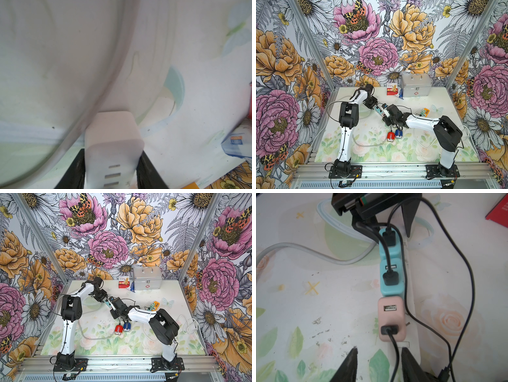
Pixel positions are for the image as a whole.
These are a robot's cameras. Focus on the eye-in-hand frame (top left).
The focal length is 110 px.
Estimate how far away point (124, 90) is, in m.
0.083
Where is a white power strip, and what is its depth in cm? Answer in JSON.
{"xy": [111, 132], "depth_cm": 7.3}
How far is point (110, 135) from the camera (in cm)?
7.2
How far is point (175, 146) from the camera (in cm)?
16.7
